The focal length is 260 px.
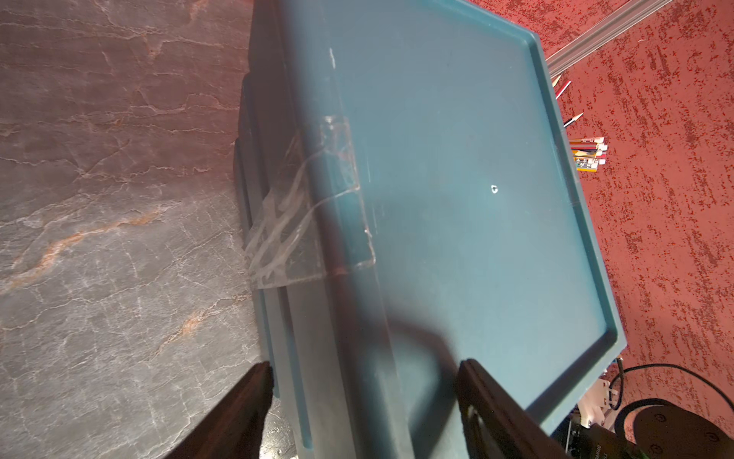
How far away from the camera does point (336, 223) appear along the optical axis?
80 mm

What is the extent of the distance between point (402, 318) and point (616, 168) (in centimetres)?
72.3

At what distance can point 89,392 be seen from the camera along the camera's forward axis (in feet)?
0.656

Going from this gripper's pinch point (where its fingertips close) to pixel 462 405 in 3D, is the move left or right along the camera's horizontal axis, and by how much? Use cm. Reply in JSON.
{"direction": "right", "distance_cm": 3.5}

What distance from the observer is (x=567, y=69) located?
60.9 cm

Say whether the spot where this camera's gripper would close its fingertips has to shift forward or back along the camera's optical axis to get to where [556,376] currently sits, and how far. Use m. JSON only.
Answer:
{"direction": "forward", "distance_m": 0.033}

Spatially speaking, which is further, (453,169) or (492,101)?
(492,101)

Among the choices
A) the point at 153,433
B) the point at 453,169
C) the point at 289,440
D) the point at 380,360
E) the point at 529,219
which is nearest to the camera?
the point at 380,360

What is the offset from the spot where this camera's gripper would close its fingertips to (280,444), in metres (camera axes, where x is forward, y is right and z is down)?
(0.159, -0.083, 0.151)

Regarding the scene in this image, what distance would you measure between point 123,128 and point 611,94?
836 millimetres

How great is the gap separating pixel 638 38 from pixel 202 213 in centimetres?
82.3

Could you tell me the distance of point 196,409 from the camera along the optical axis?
0.229m

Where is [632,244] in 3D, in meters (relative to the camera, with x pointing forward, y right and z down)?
(0.544, 0.571, 0.034)

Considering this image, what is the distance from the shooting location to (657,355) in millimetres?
528

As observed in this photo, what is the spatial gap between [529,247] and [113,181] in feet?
1.082

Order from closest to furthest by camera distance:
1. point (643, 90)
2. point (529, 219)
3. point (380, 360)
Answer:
point (380, 360), point (529, 219), point (643, 90)

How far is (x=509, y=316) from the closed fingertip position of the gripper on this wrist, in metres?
0.071

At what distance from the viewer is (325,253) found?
8.1cm

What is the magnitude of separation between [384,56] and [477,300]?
10.4 centimetres

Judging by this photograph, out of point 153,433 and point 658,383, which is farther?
point 658,383

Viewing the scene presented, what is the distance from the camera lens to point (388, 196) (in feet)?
0.314

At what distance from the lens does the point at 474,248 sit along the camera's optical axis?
115 mm

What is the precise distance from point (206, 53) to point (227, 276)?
0.236 meters

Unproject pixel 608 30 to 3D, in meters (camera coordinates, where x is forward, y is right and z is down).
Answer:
(0.531, 0.507, -0.382)

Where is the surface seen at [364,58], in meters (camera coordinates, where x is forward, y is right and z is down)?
(0.102, 0.000, -0.063)

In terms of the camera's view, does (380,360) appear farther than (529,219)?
No

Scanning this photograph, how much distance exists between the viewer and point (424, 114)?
4.49 inches
